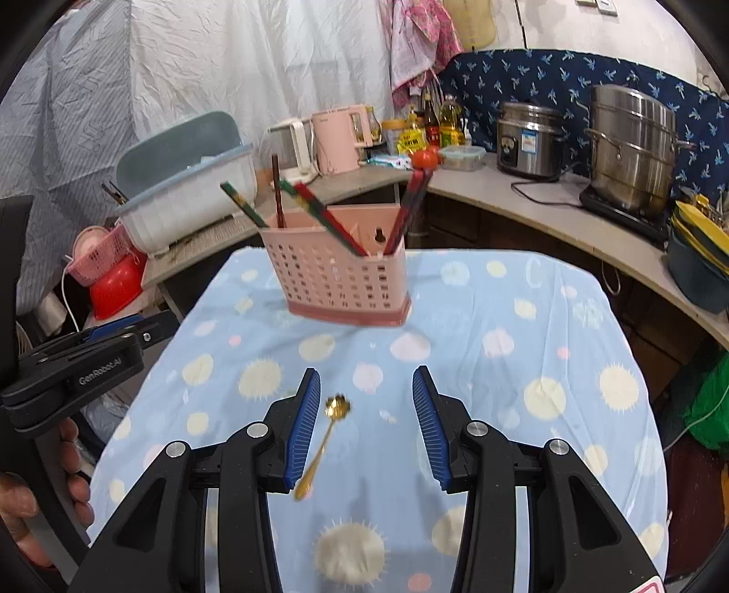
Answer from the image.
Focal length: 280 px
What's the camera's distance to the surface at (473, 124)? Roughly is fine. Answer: around 1.11 metres
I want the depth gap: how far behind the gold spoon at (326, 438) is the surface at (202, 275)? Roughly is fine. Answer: around 0.36 metres
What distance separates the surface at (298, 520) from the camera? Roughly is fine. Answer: around 0.20 metres
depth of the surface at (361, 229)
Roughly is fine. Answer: around 0.36 metres
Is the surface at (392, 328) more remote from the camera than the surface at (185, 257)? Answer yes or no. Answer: no
